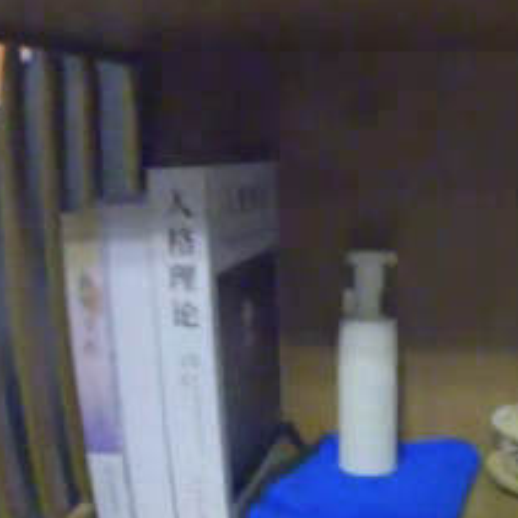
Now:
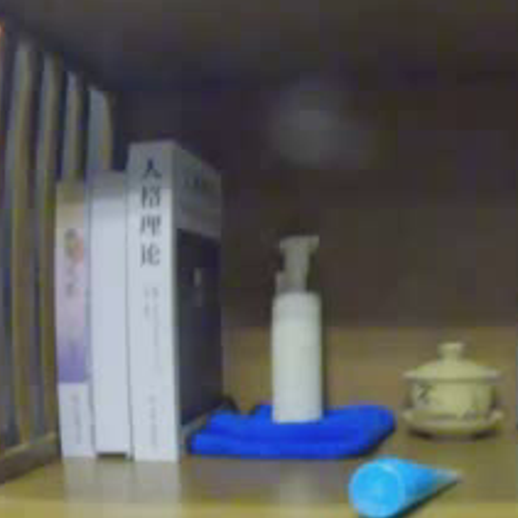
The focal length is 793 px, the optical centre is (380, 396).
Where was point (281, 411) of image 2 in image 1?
[349, 457]
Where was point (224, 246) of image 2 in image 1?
[281, 262]
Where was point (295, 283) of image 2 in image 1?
[367, 308]
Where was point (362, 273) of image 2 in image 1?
[450, 287]
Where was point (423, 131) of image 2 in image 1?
out of view
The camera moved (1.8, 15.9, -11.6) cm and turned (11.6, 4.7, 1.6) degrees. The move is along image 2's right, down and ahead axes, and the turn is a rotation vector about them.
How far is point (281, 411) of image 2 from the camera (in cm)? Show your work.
Match in image 1: (349, 457)
Lens distortion: too large to triangulate
Estimated depth ≈ 69.1 cm
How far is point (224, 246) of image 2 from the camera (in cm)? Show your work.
Match in image 1: (281, 262)
Lens distortion: too large to triangulate
Estimated depth ≈ 72.4 cm
